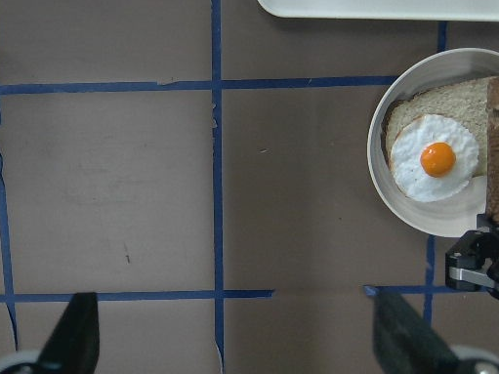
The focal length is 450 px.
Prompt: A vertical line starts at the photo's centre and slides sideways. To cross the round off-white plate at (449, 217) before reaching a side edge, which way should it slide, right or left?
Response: right

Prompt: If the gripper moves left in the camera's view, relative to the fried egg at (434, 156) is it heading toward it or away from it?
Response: away from it

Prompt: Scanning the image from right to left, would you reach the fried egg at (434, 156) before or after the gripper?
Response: before

